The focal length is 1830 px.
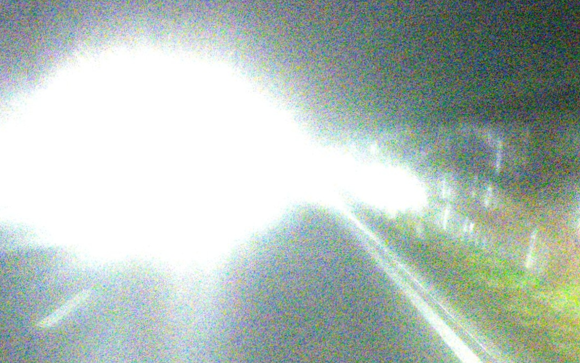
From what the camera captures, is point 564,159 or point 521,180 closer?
point 564,159

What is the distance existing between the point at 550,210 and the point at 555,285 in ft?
6.64

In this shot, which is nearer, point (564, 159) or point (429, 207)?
point (564, 159)

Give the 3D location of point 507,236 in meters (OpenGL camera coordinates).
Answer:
(2.63, -0.66, -22.11)

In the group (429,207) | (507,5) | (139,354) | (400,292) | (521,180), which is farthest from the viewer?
(507,5)

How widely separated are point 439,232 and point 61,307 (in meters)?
12.8

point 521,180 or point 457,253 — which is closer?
point 521,180

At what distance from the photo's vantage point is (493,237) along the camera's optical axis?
23589 mm

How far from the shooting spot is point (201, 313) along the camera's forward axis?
16.9m

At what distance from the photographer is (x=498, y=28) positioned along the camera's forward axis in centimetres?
6111

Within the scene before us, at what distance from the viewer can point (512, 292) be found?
17.8 meters

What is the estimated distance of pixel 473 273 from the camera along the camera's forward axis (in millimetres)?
20526

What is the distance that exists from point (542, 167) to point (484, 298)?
294 centimetres

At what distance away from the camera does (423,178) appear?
34751 millimetres

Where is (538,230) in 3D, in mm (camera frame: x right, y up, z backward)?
(2678, -524, -19742)

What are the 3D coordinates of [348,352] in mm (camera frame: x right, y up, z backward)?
(441, -1278, -13839)

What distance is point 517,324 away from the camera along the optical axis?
48.8 feet

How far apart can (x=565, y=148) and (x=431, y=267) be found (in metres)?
4.09

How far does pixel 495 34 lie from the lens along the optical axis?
61413mm

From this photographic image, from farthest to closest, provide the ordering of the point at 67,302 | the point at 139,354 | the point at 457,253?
the point at 457,253, the point at 67,302, the point at 139,354

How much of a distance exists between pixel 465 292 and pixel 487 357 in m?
4.84

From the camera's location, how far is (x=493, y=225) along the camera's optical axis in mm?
23609

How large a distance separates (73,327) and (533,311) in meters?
3.92
